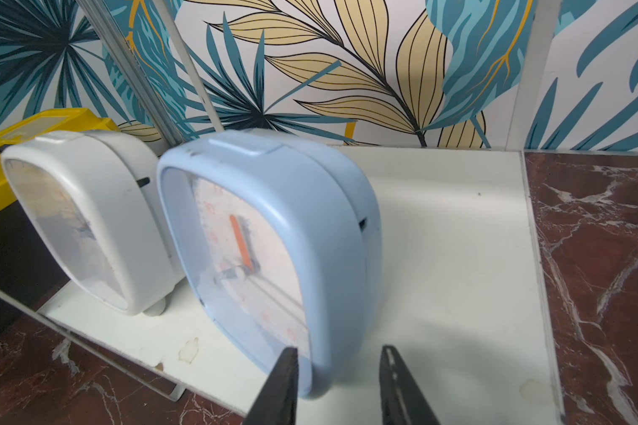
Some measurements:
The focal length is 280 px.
the light blue rounded-square plastic clock alignment move from the gripper axis (cm; count right and up as positive): (-1.7, +5.2)
